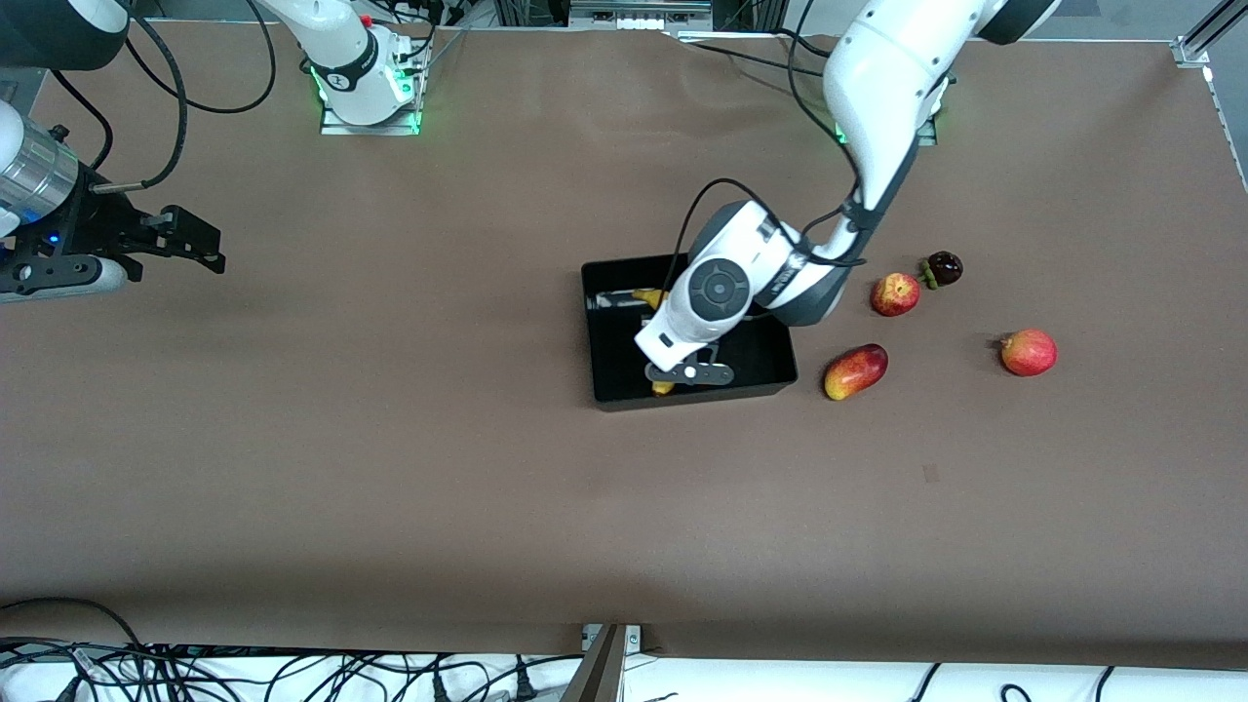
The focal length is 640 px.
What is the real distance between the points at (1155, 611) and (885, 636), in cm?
42.2
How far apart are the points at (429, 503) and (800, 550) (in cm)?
59.9
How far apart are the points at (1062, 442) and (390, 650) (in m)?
1.130
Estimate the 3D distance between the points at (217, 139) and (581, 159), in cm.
72.3
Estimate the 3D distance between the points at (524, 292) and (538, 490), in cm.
35.5
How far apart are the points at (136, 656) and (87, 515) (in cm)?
24.4
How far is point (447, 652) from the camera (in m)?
0.960
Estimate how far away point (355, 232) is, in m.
1.188
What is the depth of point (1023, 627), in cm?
97.1
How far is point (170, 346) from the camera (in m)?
1.113
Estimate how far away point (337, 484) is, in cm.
103.5
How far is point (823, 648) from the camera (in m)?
0.961
